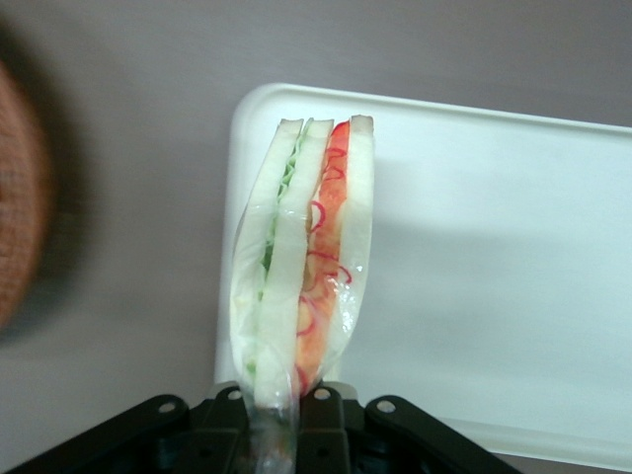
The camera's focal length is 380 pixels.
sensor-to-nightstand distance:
no nightstand visible
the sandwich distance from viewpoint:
5 in
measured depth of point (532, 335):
12 in
